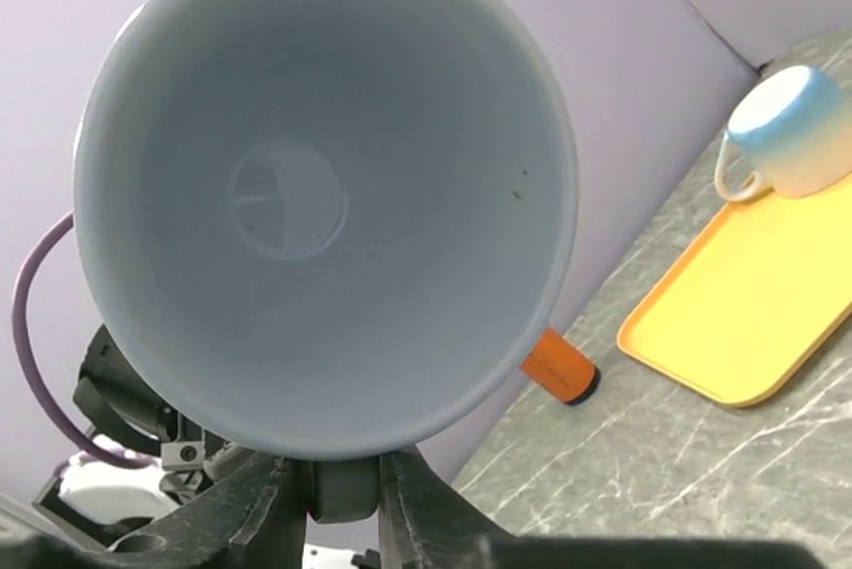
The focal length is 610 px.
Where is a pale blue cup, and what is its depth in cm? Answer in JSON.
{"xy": [792, 125], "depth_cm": 53.2}
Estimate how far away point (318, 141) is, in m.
0.12
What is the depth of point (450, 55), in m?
0.10
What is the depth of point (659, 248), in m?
0.73
